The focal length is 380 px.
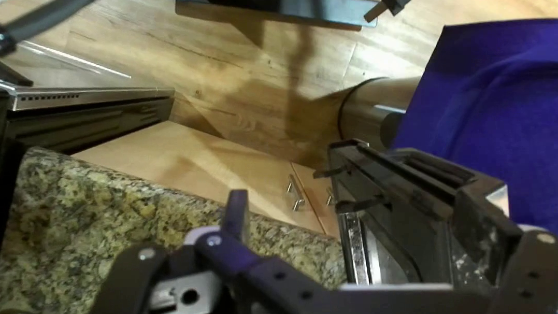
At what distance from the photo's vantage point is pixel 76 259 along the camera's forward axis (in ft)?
1.526

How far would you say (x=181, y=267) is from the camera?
110mm

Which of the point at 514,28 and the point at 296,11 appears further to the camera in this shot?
the point at 296,11

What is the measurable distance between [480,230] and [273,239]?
352mm

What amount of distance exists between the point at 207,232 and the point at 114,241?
39.7cm

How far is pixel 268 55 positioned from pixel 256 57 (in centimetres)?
4.0

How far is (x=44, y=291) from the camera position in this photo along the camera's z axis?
47.0cm

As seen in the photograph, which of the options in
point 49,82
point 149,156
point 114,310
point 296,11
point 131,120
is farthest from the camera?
point 296,11

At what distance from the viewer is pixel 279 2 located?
1.056m

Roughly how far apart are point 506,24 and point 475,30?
5.3 cm

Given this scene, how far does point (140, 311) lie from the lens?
85 mm

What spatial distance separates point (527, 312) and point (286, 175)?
2.766 feet

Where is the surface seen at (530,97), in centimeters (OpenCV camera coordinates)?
(27.1, -6.4, 40.9)

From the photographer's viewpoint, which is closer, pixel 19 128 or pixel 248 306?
pixel 248 306

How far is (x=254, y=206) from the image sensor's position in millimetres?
582

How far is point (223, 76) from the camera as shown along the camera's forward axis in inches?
47.74

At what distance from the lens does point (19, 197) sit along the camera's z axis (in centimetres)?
44.4

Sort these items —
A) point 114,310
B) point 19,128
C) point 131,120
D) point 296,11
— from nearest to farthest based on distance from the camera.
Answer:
point 114,310, point 19,128, point 131,120, point 296,11

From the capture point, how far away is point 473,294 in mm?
94

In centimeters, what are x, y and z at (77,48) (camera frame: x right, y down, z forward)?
(-61.2, -32.9, 117.5)

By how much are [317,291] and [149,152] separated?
26.83 inches

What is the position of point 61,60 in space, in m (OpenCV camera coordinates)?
(-0.470, -0.209, 0.835)

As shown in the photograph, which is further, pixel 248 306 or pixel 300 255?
pixel 300 255
